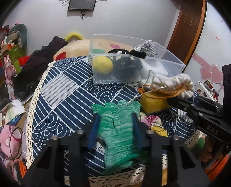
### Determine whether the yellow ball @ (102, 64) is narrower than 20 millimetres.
no

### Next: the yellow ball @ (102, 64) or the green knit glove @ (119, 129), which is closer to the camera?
the green knit glove

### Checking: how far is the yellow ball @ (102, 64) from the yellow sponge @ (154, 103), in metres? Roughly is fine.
0.11 metres

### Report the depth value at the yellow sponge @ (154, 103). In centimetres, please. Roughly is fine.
13 centimetres

